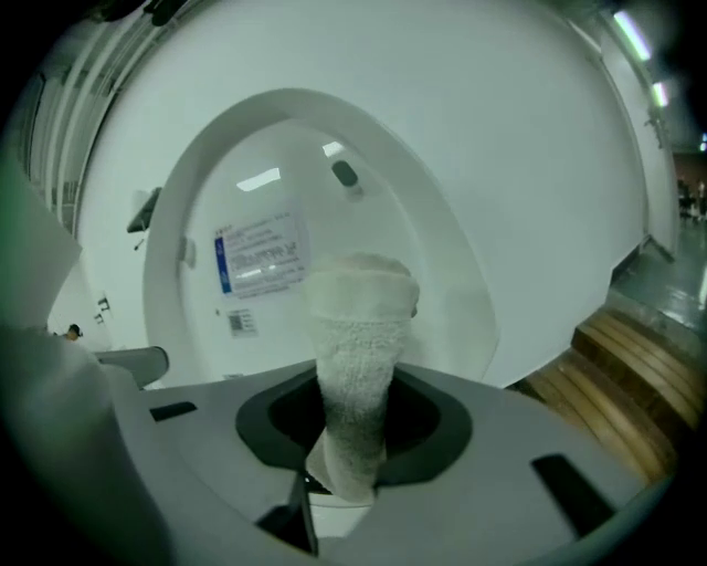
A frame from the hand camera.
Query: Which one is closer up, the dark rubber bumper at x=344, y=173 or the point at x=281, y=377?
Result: Going with the point at x=281, y=377.
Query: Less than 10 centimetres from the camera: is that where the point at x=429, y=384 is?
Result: Yep.
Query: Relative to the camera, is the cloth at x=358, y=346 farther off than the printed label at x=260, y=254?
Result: Nope.
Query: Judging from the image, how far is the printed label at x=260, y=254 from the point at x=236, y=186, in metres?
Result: Roughly 0.111 metres.
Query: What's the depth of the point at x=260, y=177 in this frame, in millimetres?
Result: About 185 millimetres.
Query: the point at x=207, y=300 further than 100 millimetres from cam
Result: Yep.
